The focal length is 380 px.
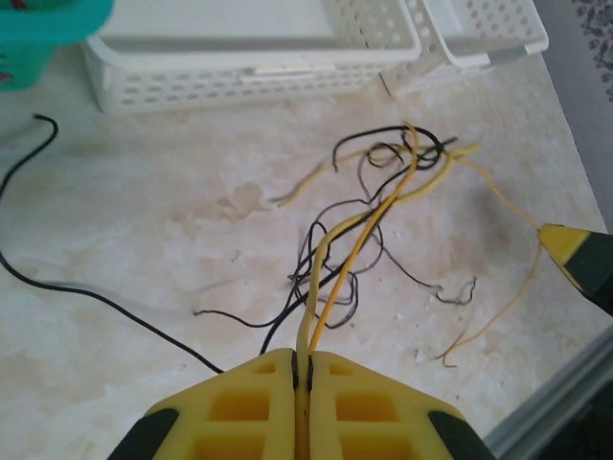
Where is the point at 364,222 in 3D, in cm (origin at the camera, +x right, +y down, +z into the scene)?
(5.9, -1.0, 34.8)

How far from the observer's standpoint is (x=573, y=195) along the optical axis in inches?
22.00

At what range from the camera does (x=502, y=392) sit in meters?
0.39

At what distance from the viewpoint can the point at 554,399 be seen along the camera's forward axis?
43.2 cm

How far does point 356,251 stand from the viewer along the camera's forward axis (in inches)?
13.13

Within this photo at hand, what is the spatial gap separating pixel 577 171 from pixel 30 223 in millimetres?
702

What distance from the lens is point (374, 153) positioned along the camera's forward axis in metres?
0.38

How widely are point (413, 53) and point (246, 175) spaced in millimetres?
169

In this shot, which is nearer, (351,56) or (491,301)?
(351,56)

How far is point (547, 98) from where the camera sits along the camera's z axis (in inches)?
23.08

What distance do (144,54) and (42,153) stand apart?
10.1 cm

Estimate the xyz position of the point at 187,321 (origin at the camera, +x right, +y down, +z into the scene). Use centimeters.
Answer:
(-7.7, 6.0, 25.7)

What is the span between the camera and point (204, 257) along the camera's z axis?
27.2 centimetres

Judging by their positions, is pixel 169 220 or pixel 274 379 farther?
pixel 169 220

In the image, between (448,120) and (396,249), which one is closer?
(396,249)

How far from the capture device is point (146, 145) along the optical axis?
10.58 inches
